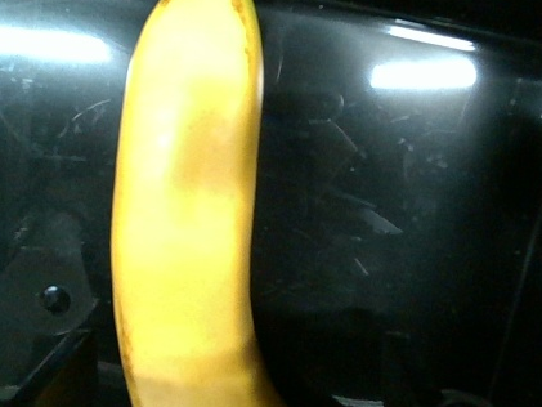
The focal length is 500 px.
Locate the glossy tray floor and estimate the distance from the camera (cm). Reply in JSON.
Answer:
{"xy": [434, 180], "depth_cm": 15.6}

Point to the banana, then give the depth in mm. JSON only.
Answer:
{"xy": [189, 180], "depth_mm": 118}

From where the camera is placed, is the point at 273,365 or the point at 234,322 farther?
the point at 273,365

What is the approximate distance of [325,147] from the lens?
15.3cm

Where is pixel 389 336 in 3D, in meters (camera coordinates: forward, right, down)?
(0.149, 0.035, 0.039)

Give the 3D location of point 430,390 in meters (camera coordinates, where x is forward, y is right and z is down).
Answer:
(0.120, 0.038, 0.044)

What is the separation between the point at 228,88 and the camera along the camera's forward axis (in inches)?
4.60

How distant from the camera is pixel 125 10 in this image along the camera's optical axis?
146mm

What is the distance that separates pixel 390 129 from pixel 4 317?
0.139 metres

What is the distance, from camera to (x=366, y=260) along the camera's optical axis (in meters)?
0.161

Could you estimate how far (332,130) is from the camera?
0.152m

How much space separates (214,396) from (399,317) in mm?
68

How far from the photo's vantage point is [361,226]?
158 millimetres

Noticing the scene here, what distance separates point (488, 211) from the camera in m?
0.159

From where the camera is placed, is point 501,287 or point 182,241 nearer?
point 182,241

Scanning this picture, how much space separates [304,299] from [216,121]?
0.236 ft

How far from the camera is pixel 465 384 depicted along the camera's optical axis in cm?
17.0

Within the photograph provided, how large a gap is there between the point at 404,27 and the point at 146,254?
0.099 m

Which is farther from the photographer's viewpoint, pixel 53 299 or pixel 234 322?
pixel 53 299
